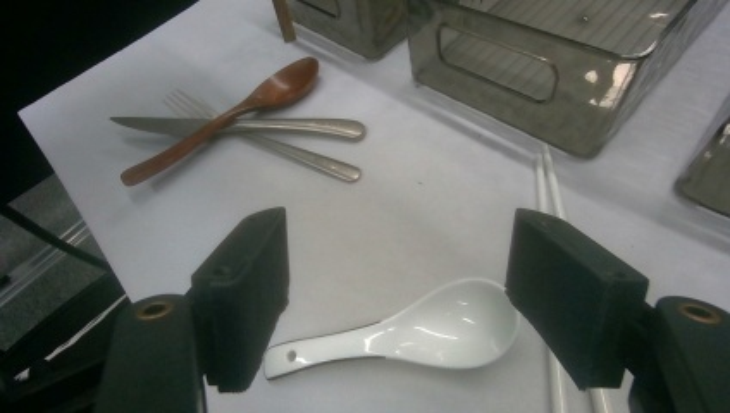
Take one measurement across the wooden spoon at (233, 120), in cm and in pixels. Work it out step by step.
Physical span ≈ 17.5 cm
Endpoints: (134, 185), (317, 66)
Span in pixels = √((317 − 134)² + (185 − 66)²) = 218 px
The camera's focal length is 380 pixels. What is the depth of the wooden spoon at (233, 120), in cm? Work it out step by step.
Distance from the camera = focal length × physical span / span in pixels = 380 × 17.5 / 218 = 30.5 cm
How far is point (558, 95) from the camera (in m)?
0.212
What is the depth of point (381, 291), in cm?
21.6
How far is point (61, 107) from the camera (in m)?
0.387
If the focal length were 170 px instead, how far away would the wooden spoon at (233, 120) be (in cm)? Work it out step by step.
Distance from the camera = focal length × physical span / span in pixels = 170 × 17.5 / 218 = 13.6 cm
